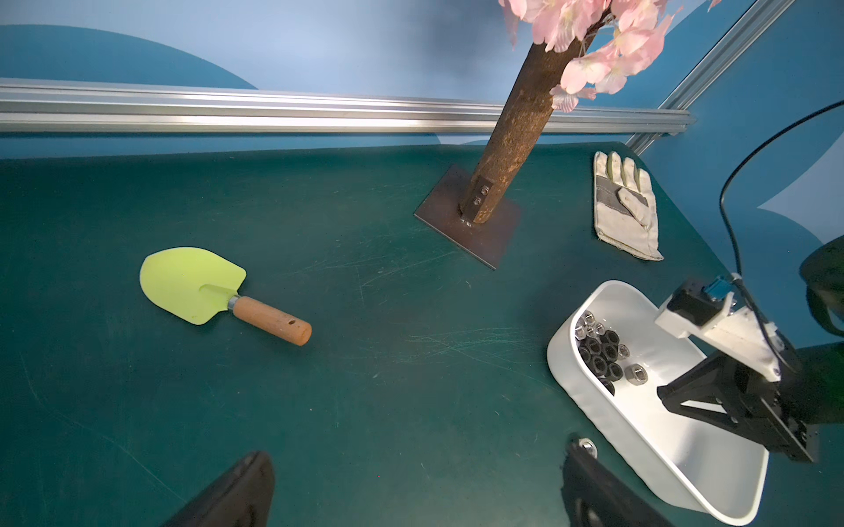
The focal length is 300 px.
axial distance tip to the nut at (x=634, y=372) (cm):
24.2
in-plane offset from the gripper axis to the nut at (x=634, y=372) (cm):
right 29.3 / down 19.0
